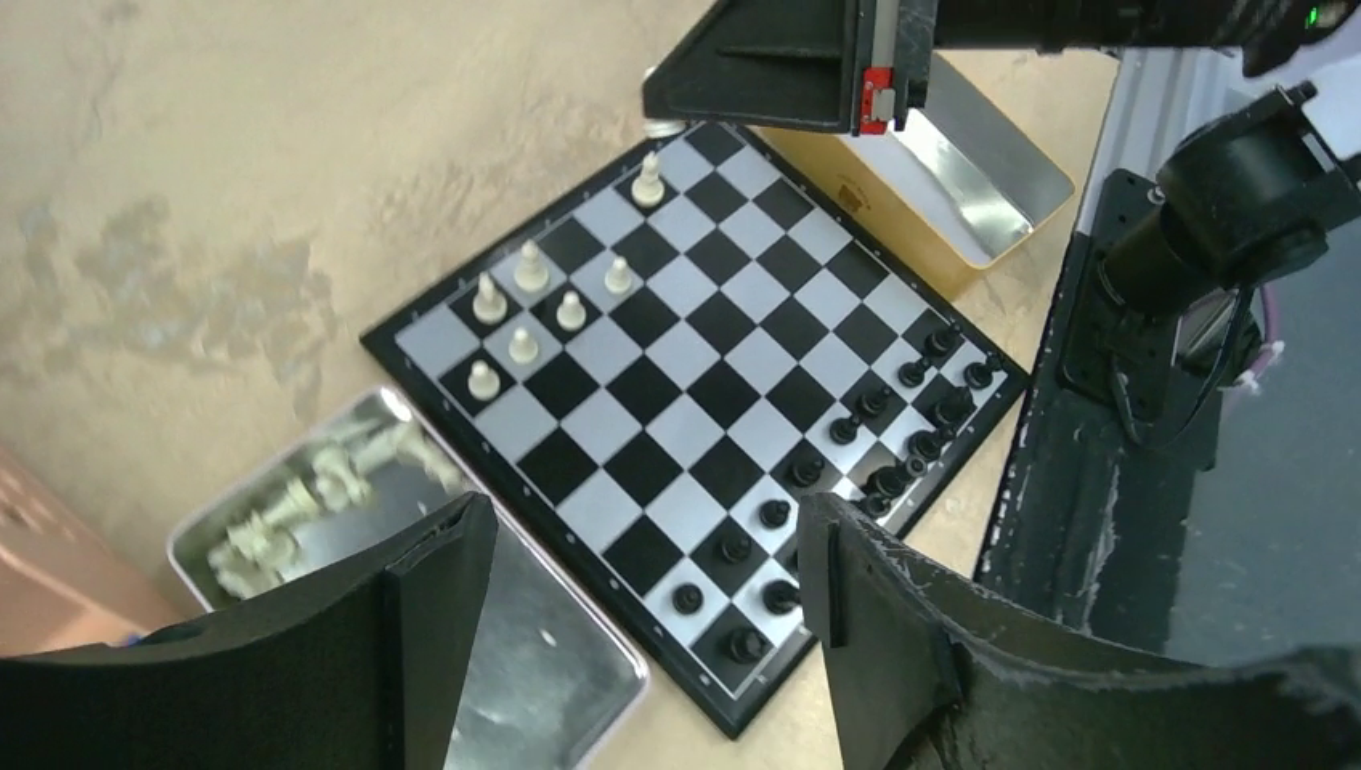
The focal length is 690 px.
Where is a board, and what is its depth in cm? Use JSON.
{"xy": [639, 437], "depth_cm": 37.3}
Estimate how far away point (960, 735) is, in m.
0.070
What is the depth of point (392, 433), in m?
0.349
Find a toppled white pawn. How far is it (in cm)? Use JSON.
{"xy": [649, 191], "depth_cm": 42.4}
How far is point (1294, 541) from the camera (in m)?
0.423
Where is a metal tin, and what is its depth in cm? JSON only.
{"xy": [554, 685], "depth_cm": 33.3}
